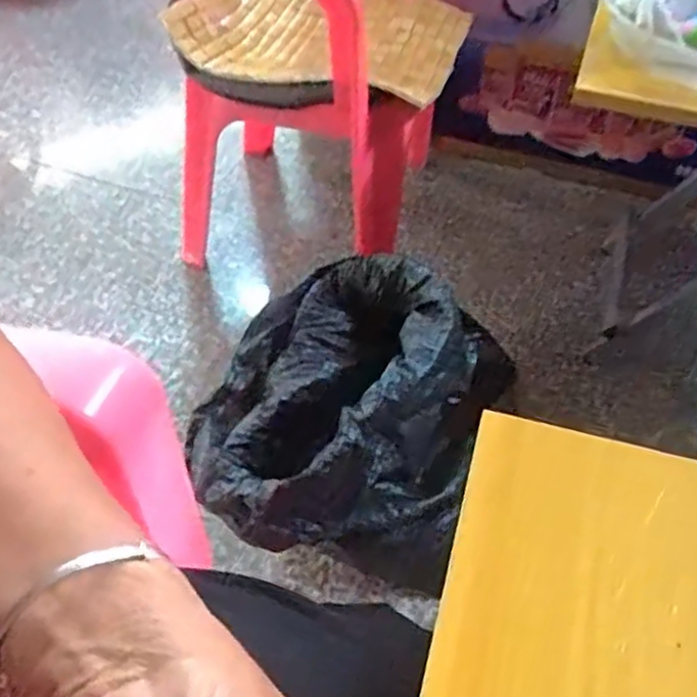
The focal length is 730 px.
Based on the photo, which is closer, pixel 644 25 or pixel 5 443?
pixel 5 443

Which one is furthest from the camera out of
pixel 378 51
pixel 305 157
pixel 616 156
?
pixel 305 157

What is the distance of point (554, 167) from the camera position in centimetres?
139.5

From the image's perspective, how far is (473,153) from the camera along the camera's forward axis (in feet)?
4.673

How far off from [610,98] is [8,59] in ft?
4.929

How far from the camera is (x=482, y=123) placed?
54.94 inches

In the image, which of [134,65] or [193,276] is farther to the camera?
[134,65]

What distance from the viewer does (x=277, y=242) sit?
1.265 m

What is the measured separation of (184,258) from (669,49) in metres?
0.834

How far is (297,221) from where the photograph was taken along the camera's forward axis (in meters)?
1.298

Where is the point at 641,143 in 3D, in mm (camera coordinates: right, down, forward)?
(523, -366, 1259)

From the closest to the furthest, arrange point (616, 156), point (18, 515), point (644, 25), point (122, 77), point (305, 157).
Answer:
point (18, 515), point (644, 25), point (616, 156), point (305, 157), point (122, 77)

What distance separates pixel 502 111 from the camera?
137.0cm

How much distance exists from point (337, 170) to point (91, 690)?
48.87 inches

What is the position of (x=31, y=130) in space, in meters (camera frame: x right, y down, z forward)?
(-0.634, -0.439, 1.485)

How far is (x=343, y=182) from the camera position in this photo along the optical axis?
1.353 m

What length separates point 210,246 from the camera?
126.5 cm

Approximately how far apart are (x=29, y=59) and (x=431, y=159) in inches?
37.29

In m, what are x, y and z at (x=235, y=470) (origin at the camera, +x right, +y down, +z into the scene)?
(-0.104, 0.113, 0.683)

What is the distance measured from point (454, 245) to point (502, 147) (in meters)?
0.288

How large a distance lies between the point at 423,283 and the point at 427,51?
507 mm

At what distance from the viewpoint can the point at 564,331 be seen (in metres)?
1.114

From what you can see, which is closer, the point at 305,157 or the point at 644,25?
the point at 644,25
